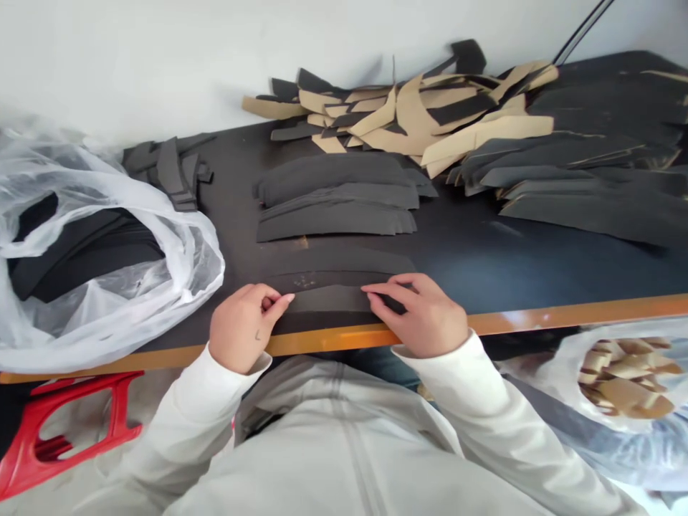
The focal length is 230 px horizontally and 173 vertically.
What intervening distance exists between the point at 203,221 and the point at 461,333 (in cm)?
37.0

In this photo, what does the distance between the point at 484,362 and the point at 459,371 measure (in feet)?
0.140

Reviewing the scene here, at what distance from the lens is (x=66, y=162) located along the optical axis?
0.262 m

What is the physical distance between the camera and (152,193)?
1.016 feet

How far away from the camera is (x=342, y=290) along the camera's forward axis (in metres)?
0.313

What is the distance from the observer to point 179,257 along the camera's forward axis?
0.901 feet

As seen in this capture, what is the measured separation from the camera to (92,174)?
0.247m

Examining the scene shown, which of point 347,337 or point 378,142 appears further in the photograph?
point 378,142

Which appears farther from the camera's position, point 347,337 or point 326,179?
point 326,179

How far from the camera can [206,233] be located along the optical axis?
29.5 cm

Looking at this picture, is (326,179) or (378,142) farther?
(378,142)

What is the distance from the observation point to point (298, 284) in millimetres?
314

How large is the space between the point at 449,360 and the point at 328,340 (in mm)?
121

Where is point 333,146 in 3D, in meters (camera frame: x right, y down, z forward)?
(-0.022, -0.277, 0.443)

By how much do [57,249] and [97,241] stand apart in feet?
0.189

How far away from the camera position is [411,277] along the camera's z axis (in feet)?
0.963

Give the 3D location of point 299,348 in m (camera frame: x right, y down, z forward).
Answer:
(-0.056, 0.153, 0.287)

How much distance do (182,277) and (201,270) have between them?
0.037 meters

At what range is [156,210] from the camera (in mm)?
305

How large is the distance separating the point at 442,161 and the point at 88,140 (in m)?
0.656

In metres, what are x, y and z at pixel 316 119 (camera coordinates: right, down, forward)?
(-0.057, -0.370, 0.464)
